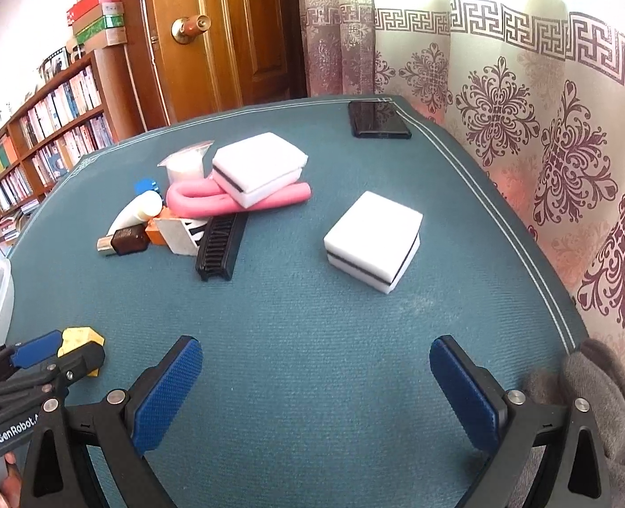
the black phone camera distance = 354 mm
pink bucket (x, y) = no pink bucket in view
